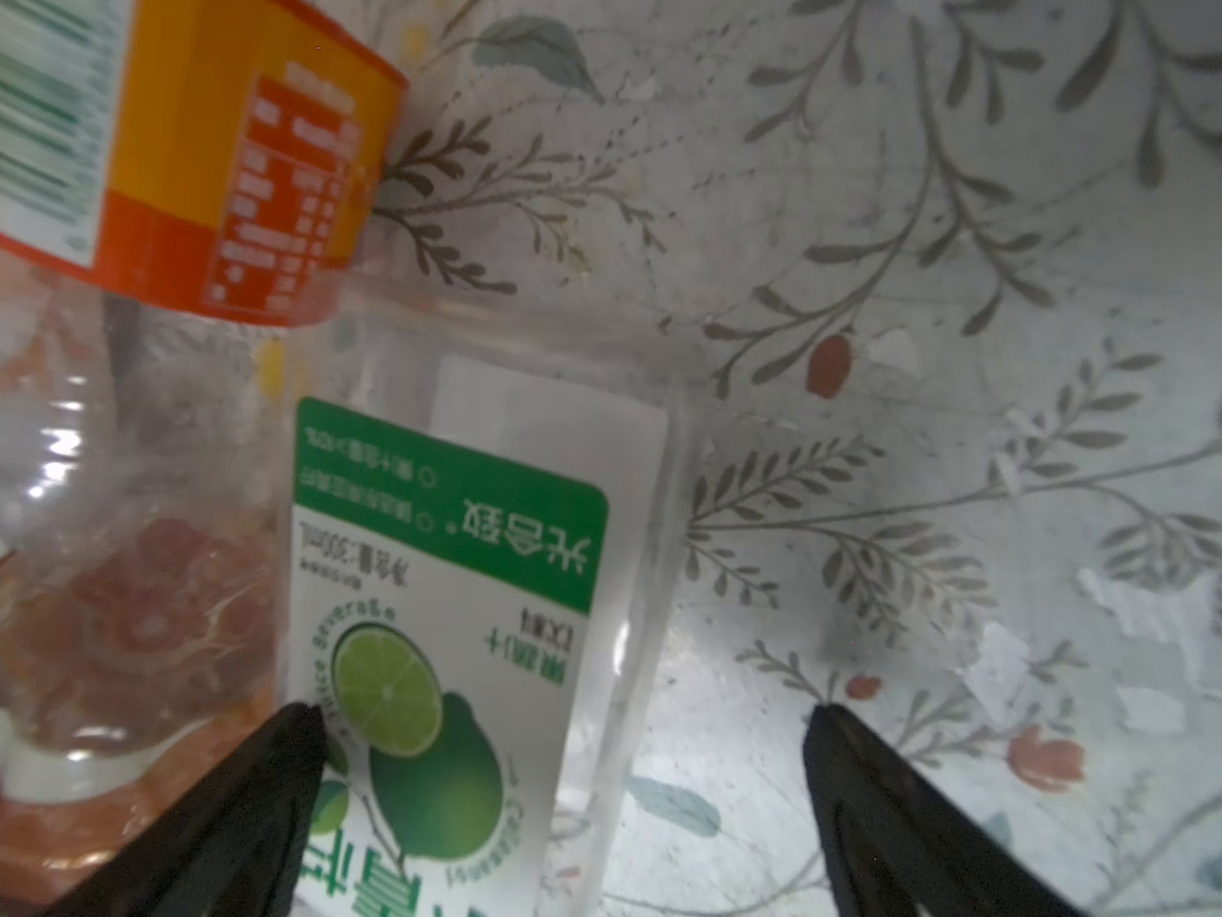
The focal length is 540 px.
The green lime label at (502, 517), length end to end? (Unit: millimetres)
About 49 mm.
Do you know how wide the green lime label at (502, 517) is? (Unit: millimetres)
About 17 mm.
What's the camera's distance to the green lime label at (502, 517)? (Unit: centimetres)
About 7.5 cm.
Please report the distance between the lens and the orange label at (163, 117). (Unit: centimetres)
About 6.5 cm.
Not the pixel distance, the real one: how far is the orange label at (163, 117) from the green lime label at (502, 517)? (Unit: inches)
About 2.5 in.
